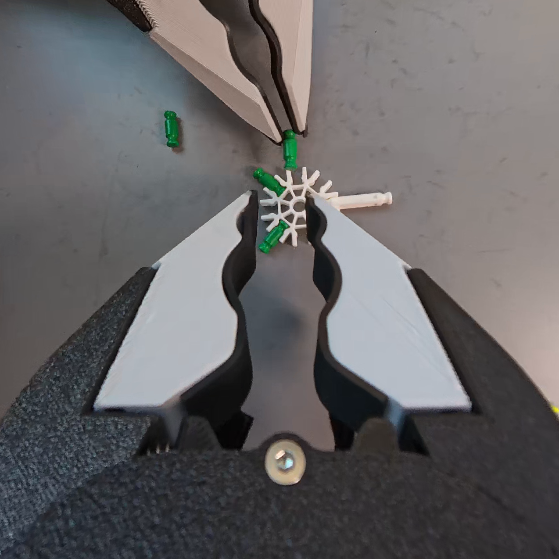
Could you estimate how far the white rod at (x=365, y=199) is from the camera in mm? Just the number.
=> 162
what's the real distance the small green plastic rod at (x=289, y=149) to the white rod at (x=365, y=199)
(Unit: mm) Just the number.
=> 43
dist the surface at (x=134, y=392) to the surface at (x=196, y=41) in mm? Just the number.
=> 115
